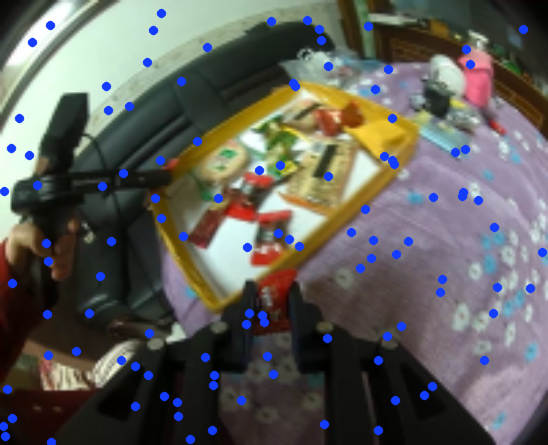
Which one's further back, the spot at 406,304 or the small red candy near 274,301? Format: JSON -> {"estimate": "spot at 406,304"}
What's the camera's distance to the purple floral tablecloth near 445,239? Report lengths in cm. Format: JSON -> {"estimate_cm": 16.2}
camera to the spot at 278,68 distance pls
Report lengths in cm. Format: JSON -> {"estimate_cm": 88.6}
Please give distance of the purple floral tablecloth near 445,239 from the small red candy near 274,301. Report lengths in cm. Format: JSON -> {"estimate_cm": 18.7}
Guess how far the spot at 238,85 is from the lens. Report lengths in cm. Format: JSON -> {"estimate_cm": 87.0}
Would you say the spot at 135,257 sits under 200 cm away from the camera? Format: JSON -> {"estimate": true}
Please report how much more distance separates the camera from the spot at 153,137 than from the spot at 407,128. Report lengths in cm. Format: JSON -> {"estimate_cm": 63.3}
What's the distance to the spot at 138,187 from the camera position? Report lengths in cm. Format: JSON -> {"estimate_cm": 17.9}
